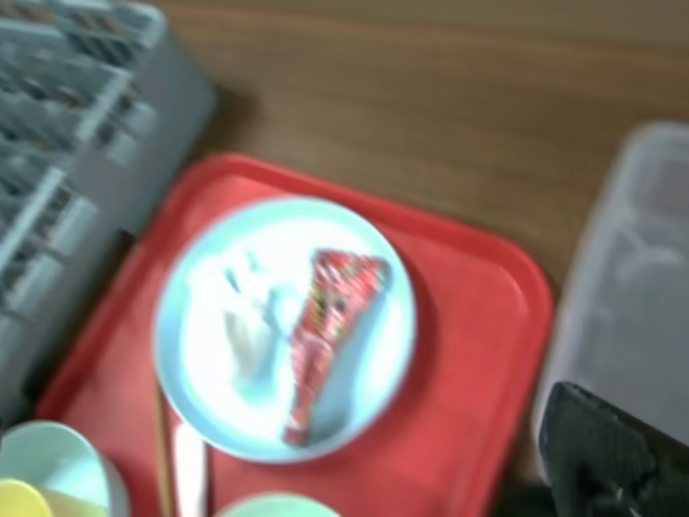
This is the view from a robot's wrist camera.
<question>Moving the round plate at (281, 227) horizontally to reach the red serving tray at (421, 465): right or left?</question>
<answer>right</answer>
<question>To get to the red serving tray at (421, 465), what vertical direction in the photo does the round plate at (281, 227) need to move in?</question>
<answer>down</answer>
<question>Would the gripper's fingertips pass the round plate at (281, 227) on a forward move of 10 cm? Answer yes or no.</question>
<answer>No.</answer>
